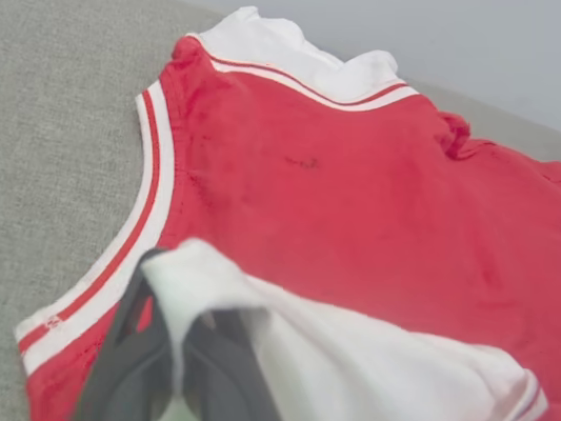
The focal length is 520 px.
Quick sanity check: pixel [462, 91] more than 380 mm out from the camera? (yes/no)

yes

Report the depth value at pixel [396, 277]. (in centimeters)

about 26.2 cm

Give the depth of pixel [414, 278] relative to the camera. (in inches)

about 10.5 in

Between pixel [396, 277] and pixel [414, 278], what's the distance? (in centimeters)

about 1.0 cm

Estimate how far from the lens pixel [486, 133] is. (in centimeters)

about 42.6 cm

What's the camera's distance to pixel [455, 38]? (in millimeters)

about 655 mm

